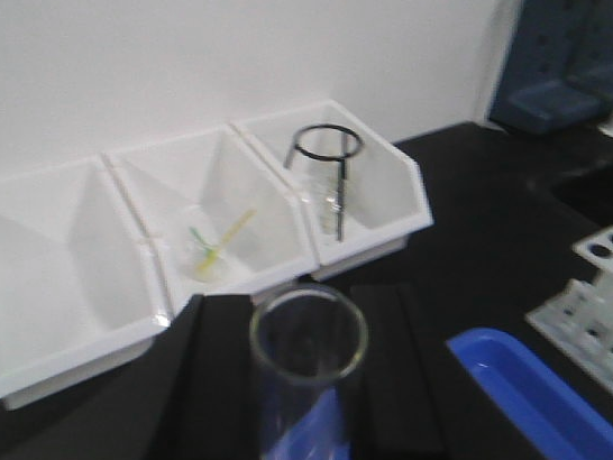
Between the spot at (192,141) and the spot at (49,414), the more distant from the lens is the spot at (192,141).
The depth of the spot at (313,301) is 10.5 cm.
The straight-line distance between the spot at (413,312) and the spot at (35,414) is 49.8 cm.
